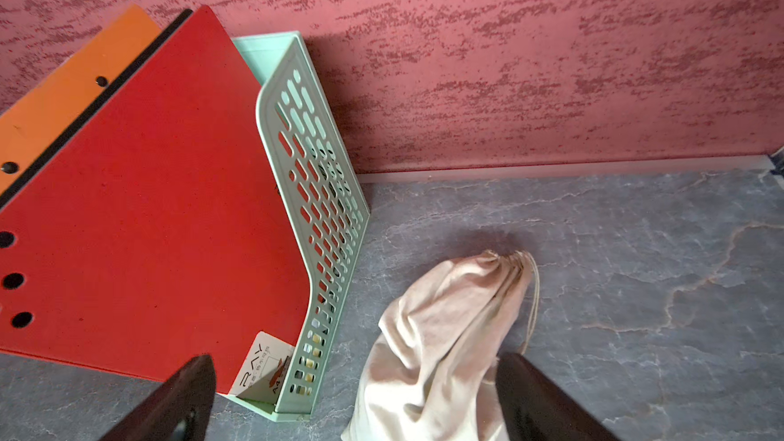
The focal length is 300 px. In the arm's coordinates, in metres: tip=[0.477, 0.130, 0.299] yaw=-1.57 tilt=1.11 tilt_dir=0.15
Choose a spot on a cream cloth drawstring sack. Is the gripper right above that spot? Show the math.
Cream cloth drawstring sack: pixel (426, 424)
Going straight down, the gripper lands at: (415, 410)
Error right in the picture ≈ 0.009 m
Error up in the picture ≈ -0.008 m
Picture right, in the arm's axes = (cos(yaw), sin(yaw)) = (cos(-1.57), sin(-1.57)) = (0.001, -1.000)
Picture up, in the arm's axes = (-sin(yaw), cos(yaw)) = (1.000, 0.001)
Move = error right × picture right + error up × picture up = 0.009 × (0.001, -1.000) + (-0.008) × (1.000, 0.001) = (-0.008, -0.009) m
Goal = tip + move = (0.477, 0.130) + (-0.008, -0.009) = (0.469, 0.121) m
Length of the move = √((-0.008)² + (-0.009)²) = 0.012 m
Lined up (within 0.02 m)? 0.012 < 0.02, so yes
